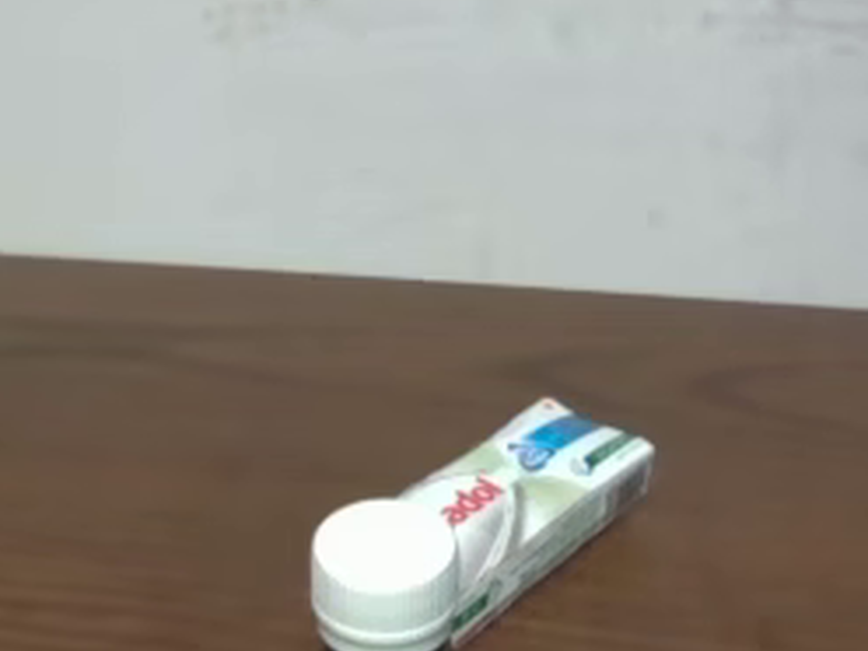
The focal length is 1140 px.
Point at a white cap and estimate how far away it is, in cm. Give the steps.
Pixel: (390, 579)
Endpoints: (313, 581), (456, 581)
Size in pixels = 456 − 313 = 143 px
Actual size ≈ 2.9 cm
Depth = focal length × actual size ÷ size in pixels = 1140 × 2.9 ÷ 143 = 23.1 cm
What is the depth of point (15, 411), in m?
0.498
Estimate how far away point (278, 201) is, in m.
0.613
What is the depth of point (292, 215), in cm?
61.5
